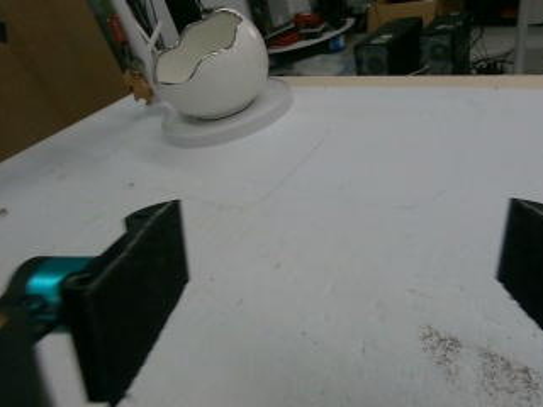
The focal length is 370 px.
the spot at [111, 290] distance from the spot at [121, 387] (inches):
0.7
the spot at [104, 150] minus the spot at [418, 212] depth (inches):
10.2
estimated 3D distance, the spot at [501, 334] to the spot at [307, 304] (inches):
3.8
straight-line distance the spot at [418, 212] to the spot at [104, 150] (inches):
16.3
